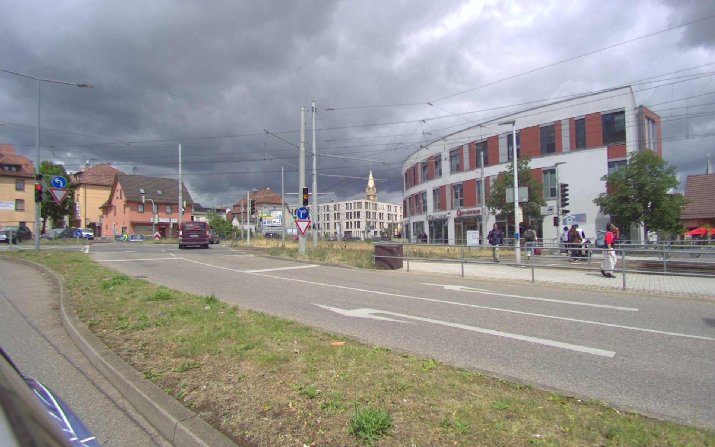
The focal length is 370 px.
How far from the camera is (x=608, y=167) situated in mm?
30934

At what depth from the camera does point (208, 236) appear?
961 inches

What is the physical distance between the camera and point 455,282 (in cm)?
976

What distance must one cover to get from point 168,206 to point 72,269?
5691 centimetres

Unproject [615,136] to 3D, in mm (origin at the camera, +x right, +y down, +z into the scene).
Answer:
(21740, -6880, 30722)

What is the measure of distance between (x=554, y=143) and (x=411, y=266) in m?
27.0

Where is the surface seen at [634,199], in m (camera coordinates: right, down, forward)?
(20.44, -1.57, 26.93)

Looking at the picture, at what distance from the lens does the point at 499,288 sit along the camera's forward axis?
885 centimetres

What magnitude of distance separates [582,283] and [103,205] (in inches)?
3522

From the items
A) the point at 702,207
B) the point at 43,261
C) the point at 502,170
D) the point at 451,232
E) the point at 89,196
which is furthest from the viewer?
the point at 89,196

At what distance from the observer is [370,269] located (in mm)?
12840

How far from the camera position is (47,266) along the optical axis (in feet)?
38.4

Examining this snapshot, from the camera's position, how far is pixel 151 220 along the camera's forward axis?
6002 cm

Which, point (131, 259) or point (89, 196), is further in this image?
point (89, 196)

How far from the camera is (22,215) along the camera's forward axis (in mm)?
48801

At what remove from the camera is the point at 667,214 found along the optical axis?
84.3 feet

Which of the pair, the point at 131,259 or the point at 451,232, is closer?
the point at 131,259

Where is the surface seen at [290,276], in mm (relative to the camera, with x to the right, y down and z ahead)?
(-1879, 1594, 11311)

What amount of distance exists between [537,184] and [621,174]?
558 cm

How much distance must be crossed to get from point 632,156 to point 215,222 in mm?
64506

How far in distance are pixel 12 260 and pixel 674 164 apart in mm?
37157

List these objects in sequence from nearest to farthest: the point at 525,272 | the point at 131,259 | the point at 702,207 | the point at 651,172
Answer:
the point at 525,272 < the point at 131,259 < the point at 651,172 < the point at 702,207

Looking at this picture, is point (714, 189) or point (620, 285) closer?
point (620, 285)
